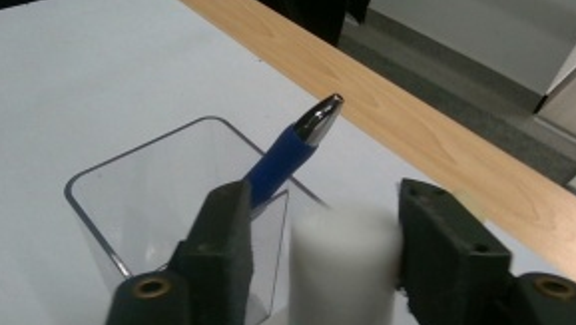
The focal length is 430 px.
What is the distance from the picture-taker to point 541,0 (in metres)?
1.318

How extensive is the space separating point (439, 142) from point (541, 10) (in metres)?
1.244

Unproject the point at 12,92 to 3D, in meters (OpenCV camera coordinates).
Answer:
(-0.203, -0.051, 0.321)

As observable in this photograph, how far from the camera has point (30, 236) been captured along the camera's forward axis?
235 mm

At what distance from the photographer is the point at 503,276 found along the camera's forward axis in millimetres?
68

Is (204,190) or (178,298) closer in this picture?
(178,298)

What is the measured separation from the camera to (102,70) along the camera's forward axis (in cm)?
35.1

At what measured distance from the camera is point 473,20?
148.2 centimetres

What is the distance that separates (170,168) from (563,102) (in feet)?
5.433

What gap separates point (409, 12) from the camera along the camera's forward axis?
163.4cm

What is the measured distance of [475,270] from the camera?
6.8 cm

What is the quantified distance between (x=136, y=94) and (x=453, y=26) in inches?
57.26

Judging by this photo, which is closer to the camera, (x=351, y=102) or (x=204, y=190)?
(x=204, y=190)

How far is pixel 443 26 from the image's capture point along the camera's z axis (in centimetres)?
156.5

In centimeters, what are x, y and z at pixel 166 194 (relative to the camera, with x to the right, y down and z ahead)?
(-4.7, 1.3, 16.8)

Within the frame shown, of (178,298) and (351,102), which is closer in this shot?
(178,298)

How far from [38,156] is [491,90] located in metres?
1.510

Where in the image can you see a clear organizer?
(126, 214)
